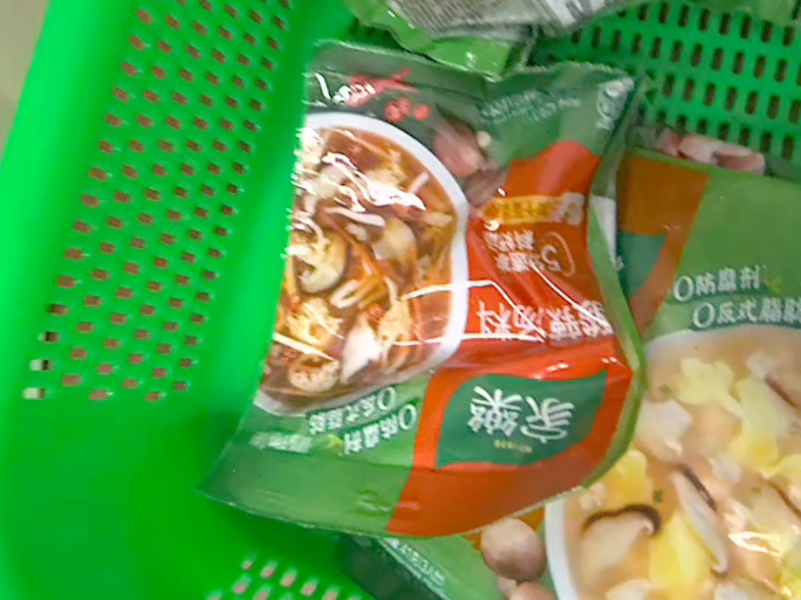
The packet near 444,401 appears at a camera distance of 22 cm.
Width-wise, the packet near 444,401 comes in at 11 cm.
